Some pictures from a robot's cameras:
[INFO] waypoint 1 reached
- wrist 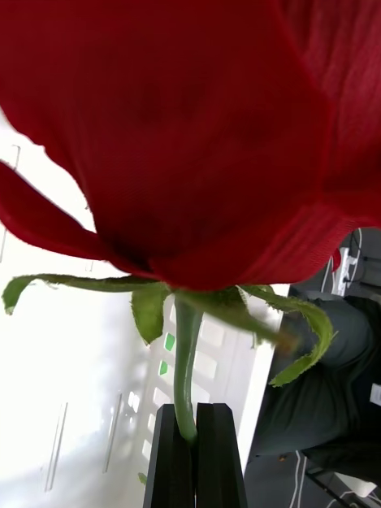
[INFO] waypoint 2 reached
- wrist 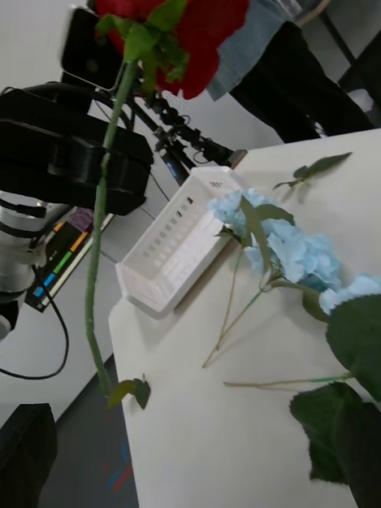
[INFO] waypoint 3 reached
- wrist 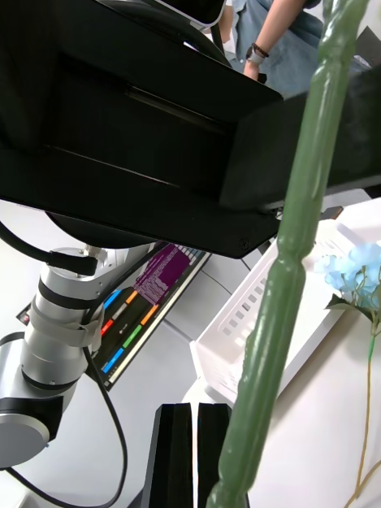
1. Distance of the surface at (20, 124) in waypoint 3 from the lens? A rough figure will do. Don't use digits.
Eighty-four millimetres
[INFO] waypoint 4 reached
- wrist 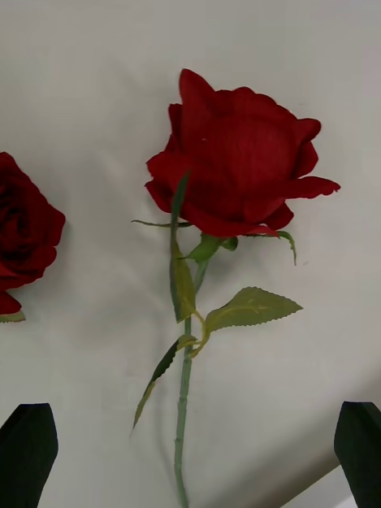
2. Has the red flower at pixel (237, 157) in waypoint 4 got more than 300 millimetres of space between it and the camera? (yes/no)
No
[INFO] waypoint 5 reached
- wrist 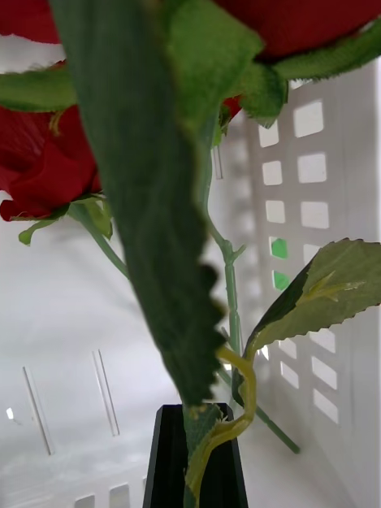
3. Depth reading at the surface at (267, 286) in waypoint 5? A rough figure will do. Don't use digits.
Two hundred forty-one millimetres
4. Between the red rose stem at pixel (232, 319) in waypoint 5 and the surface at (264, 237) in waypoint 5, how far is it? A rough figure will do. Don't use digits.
Sixty-six millimetres
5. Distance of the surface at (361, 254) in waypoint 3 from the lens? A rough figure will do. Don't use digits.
Four hundred eighteen millimetres
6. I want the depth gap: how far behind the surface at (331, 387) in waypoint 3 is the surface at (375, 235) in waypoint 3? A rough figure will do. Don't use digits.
One hundred seventy-three millimetres
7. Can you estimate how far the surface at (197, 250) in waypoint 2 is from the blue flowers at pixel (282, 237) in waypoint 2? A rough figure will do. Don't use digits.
Four hundred thirty-five millimetres
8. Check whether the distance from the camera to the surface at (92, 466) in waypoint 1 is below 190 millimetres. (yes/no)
No
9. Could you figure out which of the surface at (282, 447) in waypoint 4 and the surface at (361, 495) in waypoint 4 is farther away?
The surface at (282, 447) in waypoint 4
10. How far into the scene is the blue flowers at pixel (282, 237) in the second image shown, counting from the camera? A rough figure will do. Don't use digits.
Four hundred three millimetres
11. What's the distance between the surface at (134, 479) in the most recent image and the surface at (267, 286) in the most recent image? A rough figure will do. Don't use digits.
One hundred seventy-nine millimetres
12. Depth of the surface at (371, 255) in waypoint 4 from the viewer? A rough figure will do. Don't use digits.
Two hundred five millimetres
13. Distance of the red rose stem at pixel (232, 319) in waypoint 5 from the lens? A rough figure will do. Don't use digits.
Two hundred forty-five millimetres
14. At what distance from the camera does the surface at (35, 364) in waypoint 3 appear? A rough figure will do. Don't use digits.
Three hundred twelve millimetres
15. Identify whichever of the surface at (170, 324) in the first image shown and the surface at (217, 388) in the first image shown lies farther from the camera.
The surface at (170, 324) in the first image shown
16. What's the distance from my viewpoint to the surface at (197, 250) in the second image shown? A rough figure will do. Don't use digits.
Eight hundred twenty-seven millimetres
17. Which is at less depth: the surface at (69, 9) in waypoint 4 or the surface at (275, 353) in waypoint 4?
The surface at (69, 9) in waypoint 4
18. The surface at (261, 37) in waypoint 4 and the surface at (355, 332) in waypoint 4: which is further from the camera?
The surface at (355, 332) in waypoint 4
